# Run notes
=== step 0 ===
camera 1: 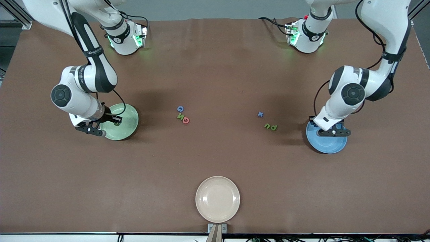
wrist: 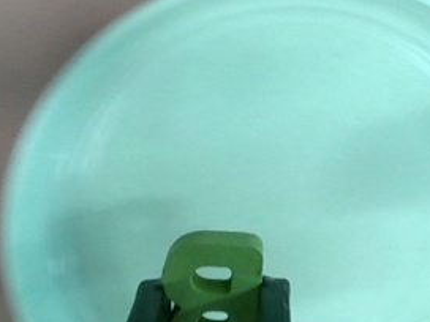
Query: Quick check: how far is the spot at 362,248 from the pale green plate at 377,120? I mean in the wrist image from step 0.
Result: ~2.0 inches
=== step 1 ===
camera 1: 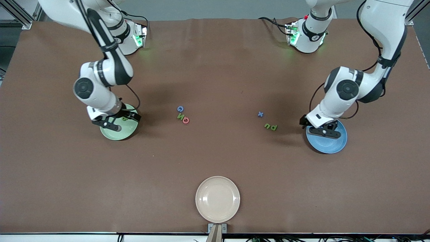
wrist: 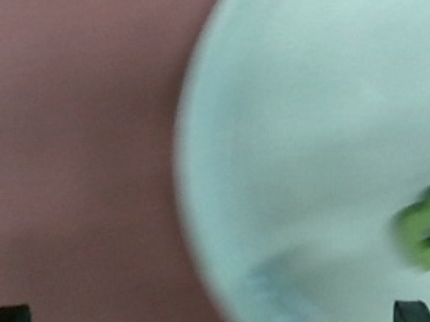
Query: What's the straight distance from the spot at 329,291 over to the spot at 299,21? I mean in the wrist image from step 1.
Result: ~3.8 inches
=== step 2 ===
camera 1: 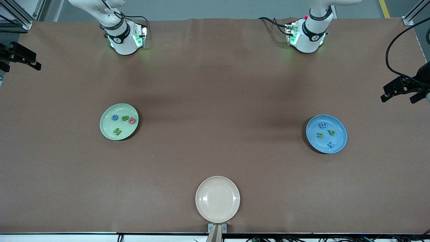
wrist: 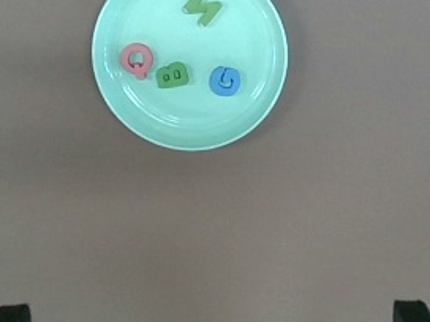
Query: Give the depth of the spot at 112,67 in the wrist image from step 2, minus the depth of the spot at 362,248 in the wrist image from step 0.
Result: 15.9 inches
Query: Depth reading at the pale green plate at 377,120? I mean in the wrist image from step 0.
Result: ~8.5 inches
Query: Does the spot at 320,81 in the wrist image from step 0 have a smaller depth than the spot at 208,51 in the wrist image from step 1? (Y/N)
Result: N
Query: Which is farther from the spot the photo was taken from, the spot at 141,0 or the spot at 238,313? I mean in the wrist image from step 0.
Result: the spot at 141,0
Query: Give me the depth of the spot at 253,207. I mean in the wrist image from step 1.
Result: ~8.4 inches
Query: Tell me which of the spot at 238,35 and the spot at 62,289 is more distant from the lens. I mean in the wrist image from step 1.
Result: the spot at 62,289
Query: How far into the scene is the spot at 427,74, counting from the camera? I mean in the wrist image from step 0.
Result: ~8.1 inches
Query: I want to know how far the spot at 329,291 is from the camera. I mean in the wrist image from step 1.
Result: ~8.8 inches
